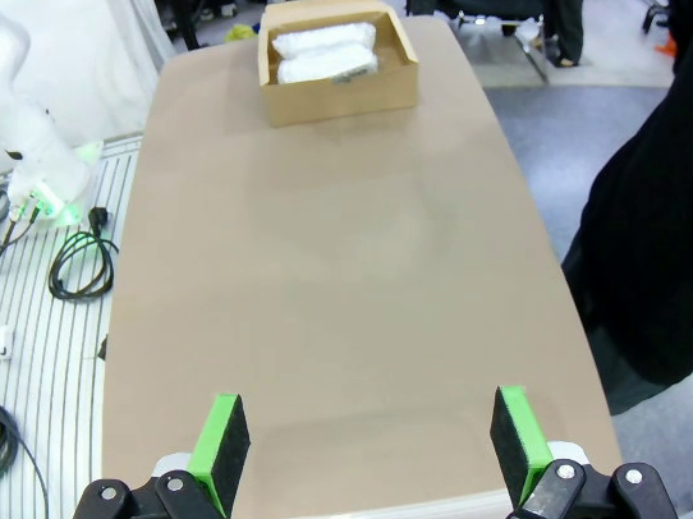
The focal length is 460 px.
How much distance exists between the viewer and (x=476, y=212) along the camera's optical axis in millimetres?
612

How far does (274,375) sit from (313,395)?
52mm

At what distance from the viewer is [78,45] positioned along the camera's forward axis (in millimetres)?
1547

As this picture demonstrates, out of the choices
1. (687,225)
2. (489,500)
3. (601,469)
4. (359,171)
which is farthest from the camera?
(359,171)

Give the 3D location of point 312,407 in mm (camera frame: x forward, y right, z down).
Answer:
(493, -38, 161)

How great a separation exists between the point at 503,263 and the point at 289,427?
32.6 cm

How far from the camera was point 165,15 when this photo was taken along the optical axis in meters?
2.581

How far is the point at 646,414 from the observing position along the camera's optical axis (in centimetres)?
127.3

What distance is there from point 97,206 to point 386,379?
0.707 meters

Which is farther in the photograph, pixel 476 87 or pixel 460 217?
pixel 476 87

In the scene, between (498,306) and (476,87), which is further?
(476,87)

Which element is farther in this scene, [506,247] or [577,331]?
[506,247]

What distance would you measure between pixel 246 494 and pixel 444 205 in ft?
1.445

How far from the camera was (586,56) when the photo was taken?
2.266 meters

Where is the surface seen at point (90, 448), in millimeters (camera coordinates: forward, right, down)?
(609, -402, 290)

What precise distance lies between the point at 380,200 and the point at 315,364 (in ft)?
0.808

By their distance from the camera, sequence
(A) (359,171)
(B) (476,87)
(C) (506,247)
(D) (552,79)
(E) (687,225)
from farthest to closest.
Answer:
(D) (552,79) > (B) (476,87) > (A) (359,171) > (C) (506,247) > (E) (687,225)

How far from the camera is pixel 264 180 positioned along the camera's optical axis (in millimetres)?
674

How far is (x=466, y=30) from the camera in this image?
7.947 feet

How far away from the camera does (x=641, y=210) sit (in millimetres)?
529

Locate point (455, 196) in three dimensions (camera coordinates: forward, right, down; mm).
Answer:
(630, 151, -88)

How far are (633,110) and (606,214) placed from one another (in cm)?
192.3

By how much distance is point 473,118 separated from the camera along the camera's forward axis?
713 mm
